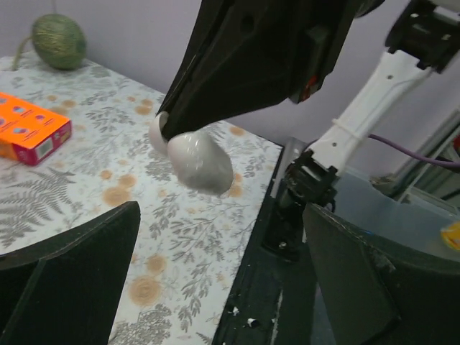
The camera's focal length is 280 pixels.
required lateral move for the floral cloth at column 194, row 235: left
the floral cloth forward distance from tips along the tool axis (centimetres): 14.0
